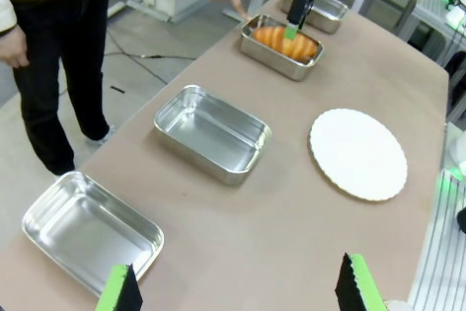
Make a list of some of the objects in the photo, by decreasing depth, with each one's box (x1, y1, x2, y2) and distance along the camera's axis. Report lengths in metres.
- croissant: [252, 27, 317, 63], 0.761 m
- rectangular metal tray: [240, 15, 324, 81], 0.748 m
- white round plate: [310, 109, 408, 201], 0.687 m
- rectangular metal tray: [155, 85, 272, 185], 0.646 m
- rectangular metal tray: [23, 172, 164, 295], 0.521 m

